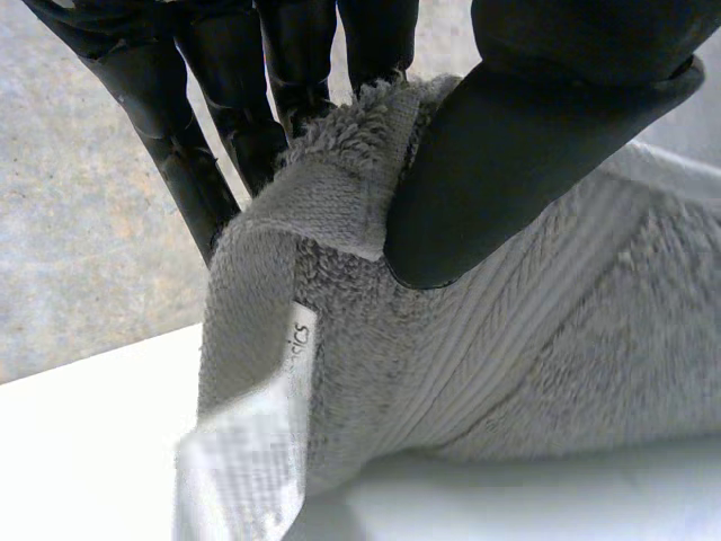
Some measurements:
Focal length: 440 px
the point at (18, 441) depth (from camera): 390 millimeters
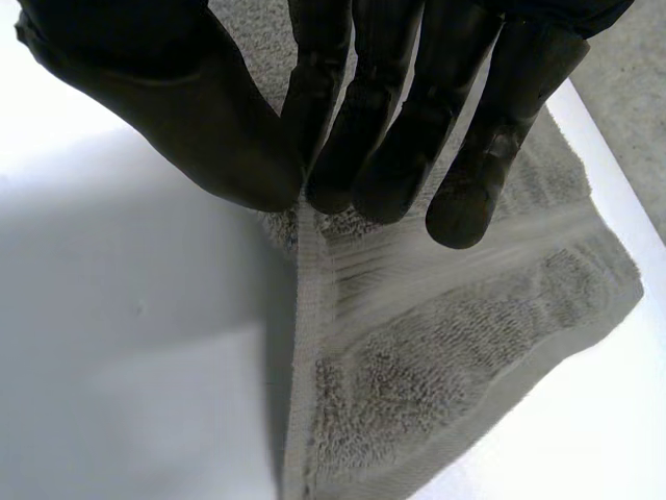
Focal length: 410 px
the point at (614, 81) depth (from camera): 547 millimeters
